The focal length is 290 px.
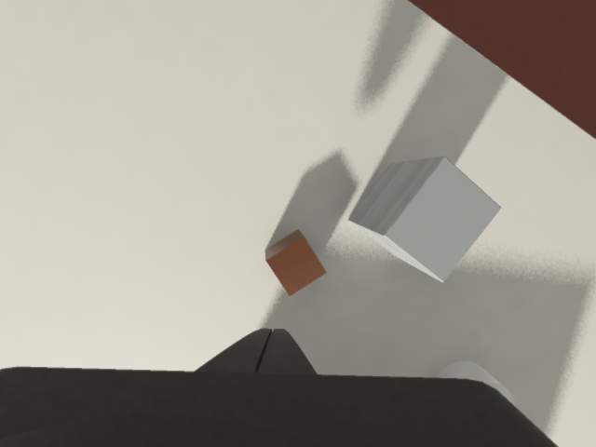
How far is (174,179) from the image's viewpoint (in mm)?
157

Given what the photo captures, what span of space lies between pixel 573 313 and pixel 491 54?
1.185m

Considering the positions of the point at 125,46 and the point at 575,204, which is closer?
the point at 125,46

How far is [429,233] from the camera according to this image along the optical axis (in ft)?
0.408

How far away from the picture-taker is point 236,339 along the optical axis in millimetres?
175

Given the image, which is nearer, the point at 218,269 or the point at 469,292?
the point at 218,269

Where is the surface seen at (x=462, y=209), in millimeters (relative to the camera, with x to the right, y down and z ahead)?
(71, -6, 125)

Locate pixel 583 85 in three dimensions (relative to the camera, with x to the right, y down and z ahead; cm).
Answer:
(109.2, -52.9, 110.3)

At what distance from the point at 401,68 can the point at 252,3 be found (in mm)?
88

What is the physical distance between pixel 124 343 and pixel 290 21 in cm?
20.1

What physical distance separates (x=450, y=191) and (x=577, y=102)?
4.874 feet

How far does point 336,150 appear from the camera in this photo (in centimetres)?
16.6

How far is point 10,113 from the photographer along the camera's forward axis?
143 millimetres

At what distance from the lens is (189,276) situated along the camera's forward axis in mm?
166

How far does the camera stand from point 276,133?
0.160 metres

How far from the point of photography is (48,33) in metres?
0.140
